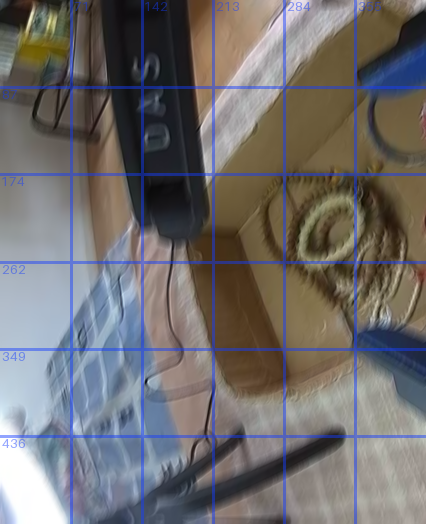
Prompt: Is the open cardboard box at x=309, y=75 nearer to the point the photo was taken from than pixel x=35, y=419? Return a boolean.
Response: true

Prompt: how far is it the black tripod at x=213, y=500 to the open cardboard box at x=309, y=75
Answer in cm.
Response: approximately 31.5 cm

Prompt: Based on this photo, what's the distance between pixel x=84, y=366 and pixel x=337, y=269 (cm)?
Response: approximately 83.5 cm

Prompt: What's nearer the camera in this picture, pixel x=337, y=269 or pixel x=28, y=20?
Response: pixel x=337, y=269

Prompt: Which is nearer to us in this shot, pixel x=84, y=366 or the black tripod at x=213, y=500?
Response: the black tripod at x=213, y=500

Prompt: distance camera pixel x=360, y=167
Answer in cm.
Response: approximately 26.4 cm

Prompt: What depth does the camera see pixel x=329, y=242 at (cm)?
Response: approximately 28.9 cm

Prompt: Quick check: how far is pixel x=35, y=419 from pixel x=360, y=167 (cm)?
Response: approximately 150.6 cm

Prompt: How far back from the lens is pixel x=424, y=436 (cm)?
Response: approximately 22.2 cm

